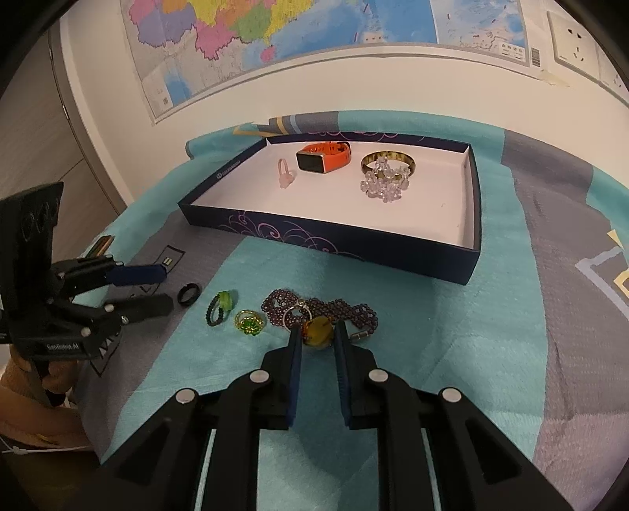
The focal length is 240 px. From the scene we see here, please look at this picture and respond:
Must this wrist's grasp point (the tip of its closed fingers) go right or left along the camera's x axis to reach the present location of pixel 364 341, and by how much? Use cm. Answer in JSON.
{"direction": "right", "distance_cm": 2.6}

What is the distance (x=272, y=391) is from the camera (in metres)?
0.075

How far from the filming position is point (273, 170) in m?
0.299

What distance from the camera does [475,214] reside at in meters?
0.148

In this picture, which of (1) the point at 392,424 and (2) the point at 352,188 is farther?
(2) the point at 352,188

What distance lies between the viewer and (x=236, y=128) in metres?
0.422

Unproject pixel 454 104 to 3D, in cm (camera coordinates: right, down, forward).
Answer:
(19.4, -23.5, 23.5)

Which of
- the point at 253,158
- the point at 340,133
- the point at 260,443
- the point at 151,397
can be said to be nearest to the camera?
the point at 260,443

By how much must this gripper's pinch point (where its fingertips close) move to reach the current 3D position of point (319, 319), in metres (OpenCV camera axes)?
(0.001, -0.010, 0.003)

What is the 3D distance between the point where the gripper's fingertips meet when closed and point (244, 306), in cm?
6.5

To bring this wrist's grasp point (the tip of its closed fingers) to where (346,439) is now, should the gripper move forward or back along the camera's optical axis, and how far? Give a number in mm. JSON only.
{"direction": "back", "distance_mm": 33}

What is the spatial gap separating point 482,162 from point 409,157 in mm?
101

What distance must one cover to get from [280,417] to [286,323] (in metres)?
0.083

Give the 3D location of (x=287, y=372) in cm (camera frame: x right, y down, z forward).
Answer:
(-1.1, 3.7, 8.2)

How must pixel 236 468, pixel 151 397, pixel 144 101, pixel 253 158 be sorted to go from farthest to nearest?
pixel 144 101, pixel 253 158, pixel 151 397, pixel 236 468

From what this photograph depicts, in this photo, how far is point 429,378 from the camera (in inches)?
4.21

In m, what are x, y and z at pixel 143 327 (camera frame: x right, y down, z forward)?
(-0.154, 0.050, 0.171)

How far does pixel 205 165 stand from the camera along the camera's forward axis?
1.375 feet

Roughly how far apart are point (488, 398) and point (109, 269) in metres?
0.289

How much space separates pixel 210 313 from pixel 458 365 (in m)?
0.166

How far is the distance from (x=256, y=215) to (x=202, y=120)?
1.602ft

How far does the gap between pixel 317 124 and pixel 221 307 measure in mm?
335

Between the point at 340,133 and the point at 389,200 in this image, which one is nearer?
the point at 389,200

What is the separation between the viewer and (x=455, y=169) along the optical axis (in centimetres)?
22.6

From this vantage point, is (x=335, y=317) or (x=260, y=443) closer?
(x=260, y=443)

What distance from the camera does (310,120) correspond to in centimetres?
34.8

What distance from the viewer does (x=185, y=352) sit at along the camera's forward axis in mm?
148
